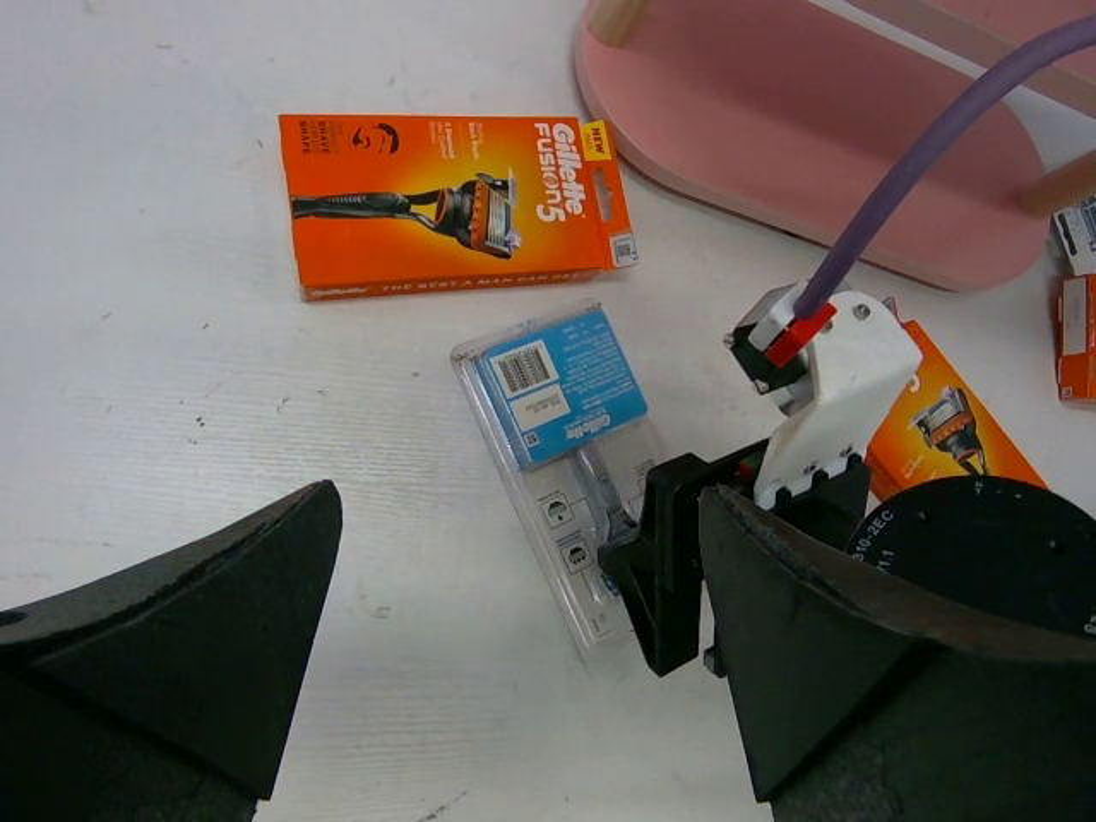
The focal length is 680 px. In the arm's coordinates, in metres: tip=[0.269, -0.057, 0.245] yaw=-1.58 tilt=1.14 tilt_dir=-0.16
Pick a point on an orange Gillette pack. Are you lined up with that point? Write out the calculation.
Orange Gillette pack: pixel (408, 204)
Where the gripper would land if lowered vertically: (411, 540)
Error right in the image ≈ -0.015 m
Error up in the image ≈ 0.180 m
Image right, in the arm's axes = (cos(yaw), sin(yaw)) = (cos(-1.58), sin(-1.58)) = (-0.009, -1.000)
Image up, in the arm's axes = (-sin(yaw), cos(yaw)) = (1.000, -0.009)
Move = error right × image right + error up × image up = -0.015 × (-0.009, -1.000) + 0.180 × (1.000, -0.009) = (0.180, 0.013) m
New position = tip + move = (0.269, -0.057) + (0.180, 0.013) = (0.449, -0.044) m
Length of the move = √(0.180² + 0.013²) = 0.180 m
Lined up (within 0.02 m)? 0.180 ≥ 0.02, so no
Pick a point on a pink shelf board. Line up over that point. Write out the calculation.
Pink shelf board: pixel (771, 110)
Where the gripper would land if lowered vertically: (411, 540)
Error right in the image ≈ 0.221 m
Error up in the image ≈ 0.290 m
Image right, in the arm's axes = (cos(yaw), sin(yaw)) = (cos(-1.58), sin(-1.58)) = (-0.009, -1.000)
Image up, in the arm's axes = (-sin(yaw), cos(yaw)) = (1.000, -0.009)
Move = error right × image right + error up × image up = 0.221 × (-0.009, -1.000) + 0.290 × (1.000, -0.009) = (0.288, -0.224) m
New position = tip + move = (0.269, -0.057) + (0.288, -0.224) = (0.557, -0.281) m
Length of the move = √(0.288² + (-0.224)²) = 0.365 m
Lined up to begin with (within 0.02 m)? 0.365 ≥ 0.02, so no
